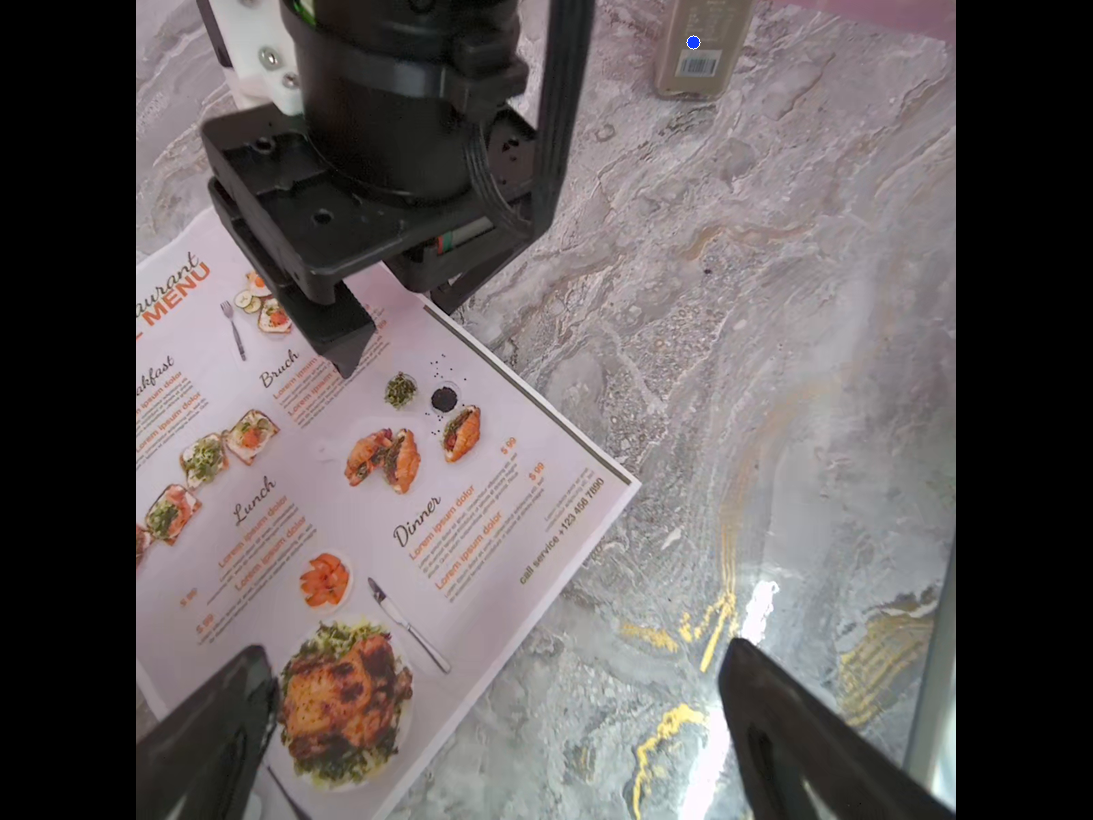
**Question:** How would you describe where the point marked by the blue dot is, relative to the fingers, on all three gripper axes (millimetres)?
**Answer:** Right by 111mm, up by 142mm, forward by 254mm.

